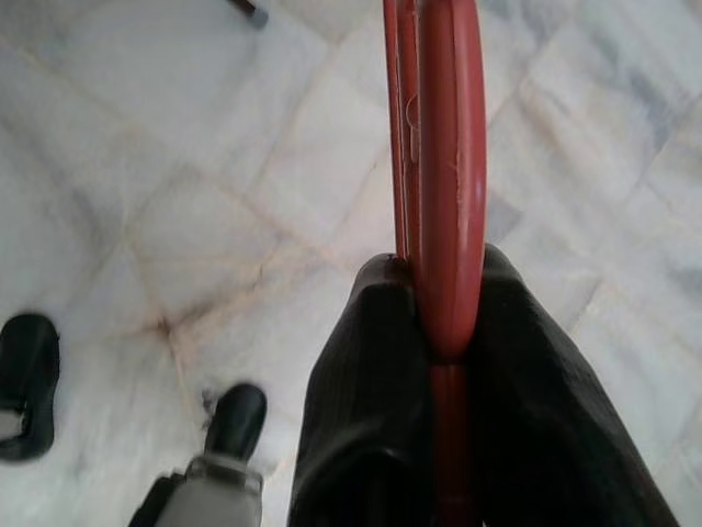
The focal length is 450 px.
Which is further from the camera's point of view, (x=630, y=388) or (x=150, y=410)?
(x=630, y=388)

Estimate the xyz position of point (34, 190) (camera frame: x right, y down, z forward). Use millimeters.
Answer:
(-437, -94, 615)

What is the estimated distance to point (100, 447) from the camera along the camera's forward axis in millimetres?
604

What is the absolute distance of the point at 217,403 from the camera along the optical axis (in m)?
0.63

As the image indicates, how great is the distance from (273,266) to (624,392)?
0.66 metres

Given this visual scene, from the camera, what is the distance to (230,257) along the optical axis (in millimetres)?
654

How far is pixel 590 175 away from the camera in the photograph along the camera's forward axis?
79.6 cm

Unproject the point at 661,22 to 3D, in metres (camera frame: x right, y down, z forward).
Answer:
(0.601, -0.452, 0.849)

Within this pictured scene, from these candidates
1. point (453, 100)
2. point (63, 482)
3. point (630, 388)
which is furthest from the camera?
point (630, 388)

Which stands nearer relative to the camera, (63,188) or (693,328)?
(63,188)

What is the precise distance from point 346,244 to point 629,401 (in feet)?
1.91

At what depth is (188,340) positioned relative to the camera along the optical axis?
0.64 meters

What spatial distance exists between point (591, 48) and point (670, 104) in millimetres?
191

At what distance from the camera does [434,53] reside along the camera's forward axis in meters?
0.06

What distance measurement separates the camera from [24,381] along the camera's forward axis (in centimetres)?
56.7

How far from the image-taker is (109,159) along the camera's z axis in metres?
0.63

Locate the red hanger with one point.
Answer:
(445, 165)

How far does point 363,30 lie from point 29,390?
0.70 m
